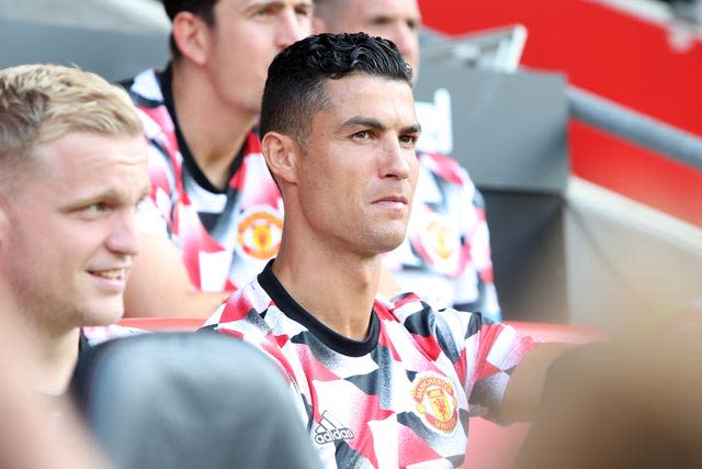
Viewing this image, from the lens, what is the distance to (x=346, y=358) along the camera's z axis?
156 inches

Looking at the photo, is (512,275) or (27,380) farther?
(512,275)

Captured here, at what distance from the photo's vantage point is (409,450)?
3949 mm

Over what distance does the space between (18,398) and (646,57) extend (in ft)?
32.3

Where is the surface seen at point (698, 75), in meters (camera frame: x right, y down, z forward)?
(1.39, -0.64, 11.16)

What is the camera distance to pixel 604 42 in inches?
443

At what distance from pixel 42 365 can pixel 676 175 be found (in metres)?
7.46

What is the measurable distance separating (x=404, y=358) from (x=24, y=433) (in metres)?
2.61

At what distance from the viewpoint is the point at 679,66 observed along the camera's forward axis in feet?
36.8

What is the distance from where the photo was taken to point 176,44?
6000 millimetres

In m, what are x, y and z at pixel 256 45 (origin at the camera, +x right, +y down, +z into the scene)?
(-0.20, -0.40, 5.88)

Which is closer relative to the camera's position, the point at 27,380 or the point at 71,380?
the point at 27,380

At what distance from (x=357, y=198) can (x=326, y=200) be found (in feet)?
0.16

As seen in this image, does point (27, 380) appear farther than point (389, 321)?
No

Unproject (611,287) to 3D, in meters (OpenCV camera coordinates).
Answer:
(0.73, 0.15, 7.78)

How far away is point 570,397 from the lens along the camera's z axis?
2.14 meters

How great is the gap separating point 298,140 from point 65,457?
2676 mm

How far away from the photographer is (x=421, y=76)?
25.1ft

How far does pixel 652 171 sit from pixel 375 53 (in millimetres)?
6264

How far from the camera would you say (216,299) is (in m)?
5.10

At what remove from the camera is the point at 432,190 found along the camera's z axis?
6.62m

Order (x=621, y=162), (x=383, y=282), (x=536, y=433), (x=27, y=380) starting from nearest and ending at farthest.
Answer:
1. (x=27, y=380)
2. (x=536, y=433)
3. (x=383, y=282)
4. (x=621, y=162)

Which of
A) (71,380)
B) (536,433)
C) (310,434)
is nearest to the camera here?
(536,433)
